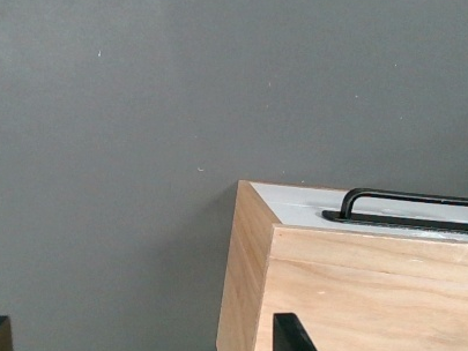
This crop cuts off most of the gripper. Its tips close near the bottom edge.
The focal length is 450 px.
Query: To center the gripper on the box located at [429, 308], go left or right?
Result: That's right.
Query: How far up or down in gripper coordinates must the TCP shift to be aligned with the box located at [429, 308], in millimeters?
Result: You'd move 93 mm down.
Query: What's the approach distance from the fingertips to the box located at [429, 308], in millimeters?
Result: Something like 264 mm.
